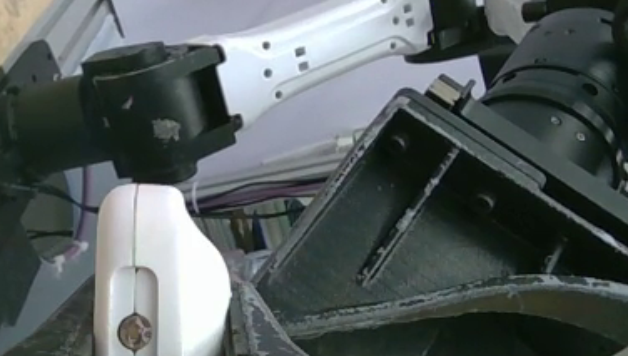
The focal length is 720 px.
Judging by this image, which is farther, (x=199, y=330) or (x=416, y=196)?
(x=416, y=196)

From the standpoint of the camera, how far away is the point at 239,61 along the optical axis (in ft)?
1.518

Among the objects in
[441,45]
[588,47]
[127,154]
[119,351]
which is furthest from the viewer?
[441,45]

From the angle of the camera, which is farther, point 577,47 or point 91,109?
point 91,109

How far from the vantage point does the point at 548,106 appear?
0.853 ft

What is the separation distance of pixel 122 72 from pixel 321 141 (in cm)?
42.0

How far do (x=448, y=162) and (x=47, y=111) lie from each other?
32.1cm

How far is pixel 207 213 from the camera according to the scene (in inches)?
33.30

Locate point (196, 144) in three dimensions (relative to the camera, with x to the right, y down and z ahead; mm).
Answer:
(-76, -21, 448)

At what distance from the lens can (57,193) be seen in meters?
0.492

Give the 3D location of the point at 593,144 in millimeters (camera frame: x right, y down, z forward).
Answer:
(93, -11, 257)

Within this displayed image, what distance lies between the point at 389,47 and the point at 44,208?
0.279 meters

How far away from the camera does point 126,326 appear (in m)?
0.105

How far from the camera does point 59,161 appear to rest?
46.3cm

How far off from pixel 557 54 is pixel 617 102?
2.8 cm

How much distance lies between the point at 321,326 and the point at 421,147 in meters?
0.064

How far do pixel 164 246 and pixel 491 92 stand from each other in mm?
193

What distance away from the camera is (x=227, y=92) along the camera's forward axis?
46.2cm

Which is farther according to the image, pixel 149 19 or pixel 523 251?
pixel 149 19

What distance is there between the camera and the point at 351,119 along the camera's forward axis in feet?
2.680

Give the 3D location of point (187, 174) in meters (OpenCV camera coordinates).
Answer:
(-0.083, -0.002, 0.457)

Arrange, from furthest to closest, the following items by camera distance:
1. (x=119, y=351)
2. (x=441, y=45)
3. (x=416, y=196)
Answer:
(x=441, y=45) → (x=416, y=196) → (x=119, y=351)

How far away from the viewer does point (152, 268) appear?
10.7cm
